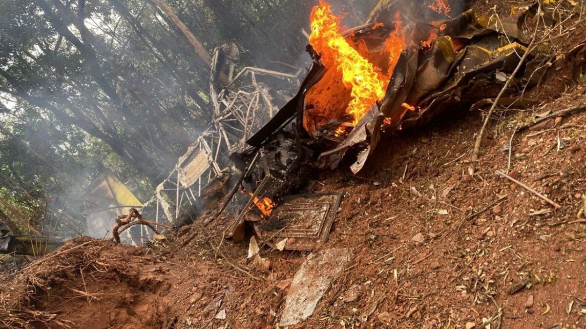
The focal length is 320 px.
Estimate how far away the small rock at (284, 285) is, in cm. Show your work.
Opposite edges: (275, 285), (292, 281)
Physical size ≈ 24.3 cm
Size in the image = √((292 - 275)² + (285 - 281)²) = 17 px
Depth = focal length × physical size / size in the image = 320 × 24.3 / 17 = 457.4 cm
